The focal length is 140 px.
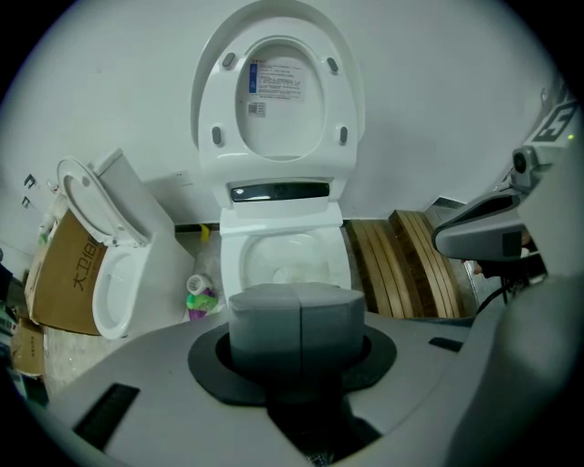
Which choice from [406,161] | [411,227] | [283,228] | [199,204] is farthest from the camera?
[411,227]

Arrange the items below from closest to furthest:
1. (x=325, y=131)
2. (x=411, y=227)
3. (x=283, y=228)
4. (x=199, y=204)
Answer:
(x=325, y=131) → (x=283, y=228) → (x=199, y=204) → (x=411, y=227)

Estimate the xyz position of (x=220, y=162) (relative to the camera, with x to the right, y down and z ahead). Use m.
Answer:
(-0.167, -0.170, 0.283)

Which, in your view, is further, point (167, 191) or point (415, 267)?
point (415, 267)

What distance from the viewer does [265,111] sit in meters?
0.289

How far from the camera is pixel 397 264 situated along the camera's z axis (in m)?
0.741

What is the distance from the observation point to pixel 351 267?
826 mm

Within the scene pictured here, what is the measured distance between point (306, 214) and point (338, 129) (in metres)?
0.264

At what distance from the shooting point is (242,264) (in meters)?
0.408

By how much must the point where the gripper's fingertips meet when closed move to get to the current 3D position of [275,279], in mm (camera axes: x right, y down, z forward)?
(-80, 147, 483)

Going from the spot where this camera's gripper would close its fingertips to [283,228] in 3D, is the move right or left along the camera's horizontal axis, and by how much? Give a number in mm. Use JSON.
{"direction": "left", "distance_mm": 34}

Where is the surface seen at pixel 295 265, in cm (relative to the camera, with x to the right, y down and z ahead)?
(1.7, 13.9, 60.0)

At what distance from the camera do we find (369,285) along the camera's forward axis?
70.1 centimetres

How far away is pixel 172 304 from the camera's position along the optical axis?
50.4 cm

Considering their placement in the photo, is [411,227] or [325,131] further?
[411,227]

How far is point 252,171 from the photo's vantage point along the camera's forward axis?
320 millimetres

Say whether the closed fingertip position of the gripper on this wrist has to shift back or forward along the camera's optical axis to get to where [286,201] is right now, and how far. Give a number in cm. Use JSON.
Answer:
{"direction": "forward", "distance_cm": 29.0}

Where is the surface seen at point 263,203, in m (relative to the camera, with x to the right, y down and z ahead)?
(-0.082, -0.090, 0.394)

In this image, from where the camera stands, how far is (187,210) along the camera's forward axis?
0.710 m

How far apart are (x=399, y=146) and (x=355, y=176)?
257 mm

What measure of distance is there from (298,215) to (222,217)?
24.9 cm

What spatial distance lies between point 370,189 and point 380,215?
31.4 centimetres

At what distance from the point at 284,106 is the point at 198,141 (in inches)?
9.26

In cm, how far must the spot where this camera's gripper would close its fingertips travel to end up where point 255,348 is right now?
6.2

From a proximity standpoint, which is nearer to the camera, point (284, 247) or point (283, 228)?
point (283, 228)

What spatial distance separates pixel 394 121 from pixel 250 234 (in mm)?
715

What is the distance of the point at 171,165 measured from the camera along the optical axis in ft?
1.519
